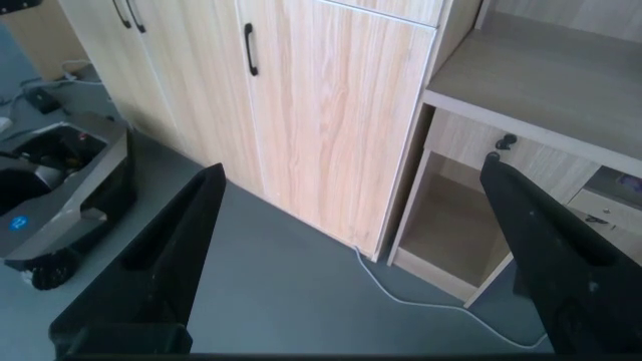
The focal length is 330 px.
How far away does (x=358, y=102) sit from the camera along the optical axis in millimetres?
680

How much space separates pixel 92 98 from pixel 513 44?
1.61 metres

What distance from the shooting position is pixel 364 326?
0.95 meters

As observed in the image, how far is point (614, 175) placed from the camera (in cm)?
56.9

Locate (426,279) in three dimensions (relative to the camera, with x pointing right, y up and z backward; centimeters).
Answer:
(33.9, -28.8, -103.0)

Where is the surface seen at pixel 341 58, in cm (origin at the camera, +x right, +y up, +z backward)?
(4.3, 25.2, -63.4)

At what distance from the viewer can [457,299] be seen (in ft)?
3.30

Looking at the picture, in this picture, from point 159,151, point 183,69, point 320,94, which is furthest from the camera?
point 159,151

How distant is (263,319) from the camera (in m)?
0.95

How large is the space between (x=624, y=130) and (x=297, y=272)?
2.778 ft

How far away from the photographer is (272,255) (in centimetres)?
107.0

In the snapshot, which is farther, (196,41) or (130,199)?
(130,199)

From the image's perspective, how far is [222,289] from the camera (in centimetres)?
99.9

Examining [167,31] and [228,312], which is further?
[228,312]

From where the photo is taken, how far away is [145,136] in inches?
51.83

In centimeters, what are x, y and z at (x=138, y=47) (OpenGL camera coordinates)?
(-52.2, 40.7, -94.0)

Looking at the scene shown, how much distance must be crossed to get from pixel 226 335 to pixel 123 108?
0.91m

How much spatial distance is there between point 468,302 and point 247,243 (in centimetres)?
71.3

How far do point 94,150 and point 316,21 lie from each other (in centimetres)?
85.2

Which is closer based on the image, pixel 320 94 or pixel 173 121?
pixel 320 94

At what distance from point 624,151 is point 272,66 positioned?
0.66m

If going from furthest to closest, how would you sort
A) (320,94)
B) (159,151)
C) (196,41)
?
(159,151)
(196,41)
(320,94)

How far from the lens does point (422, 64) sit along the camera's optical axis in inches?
22.24
